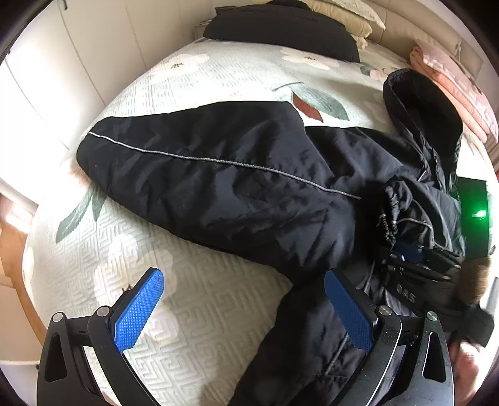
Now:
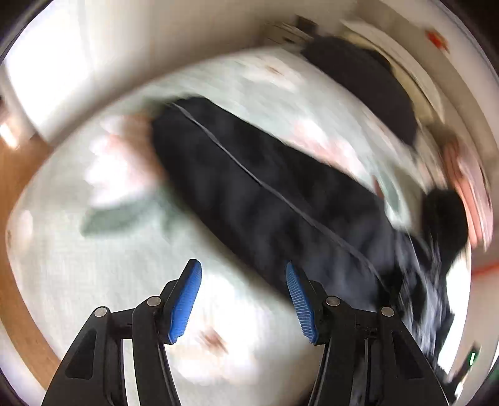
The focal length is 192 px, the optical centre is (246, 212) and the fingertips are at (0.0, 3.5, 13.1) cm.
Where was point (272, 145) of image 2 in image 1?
[160, 120]
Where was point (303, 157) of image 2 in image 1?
[183, 113]
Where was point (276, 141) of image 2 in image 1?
[161, 116]
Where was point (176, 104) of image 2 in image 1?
[89, 132]
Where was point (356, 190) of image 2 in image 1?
[237, 109]
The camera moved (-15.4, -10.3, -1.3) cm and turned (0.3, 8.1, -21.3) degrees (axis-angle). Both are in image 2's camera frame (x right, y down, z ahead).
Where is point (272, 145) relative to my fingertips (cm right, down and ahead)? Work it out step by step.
In image 1: (160, 120)
Lens distortion: too large to triangulate
Depth ≈ 26.0 cm
Right of the camera ≈ 3.6 cm
Down from the camera ≈ -9.6 cm
Offset = (right, down, depth) - fingertips = (3.6, -9.6, 26.0) - (0.0, 3.5, 13.1) = (3.6, -13.1, 12.9) cm
Between the fingers? no
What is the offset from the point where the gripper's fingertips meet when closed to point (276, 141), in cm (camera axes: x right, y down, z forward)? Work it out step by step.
In image 1: (161, 116)
Lens distortion: too large to triangulate
Depth ≈ 26.6 cm
Right of the camera ≈ 4.4 cm
Down from the camera ≈ -10.4 cm
Offset = (right, down, depth) - fingertips = (4.4, -10.4, 26.6) - (0.0, 3.5, 13.1) = (4.4, -13.9, 13.5) cm
Between the fingers? no
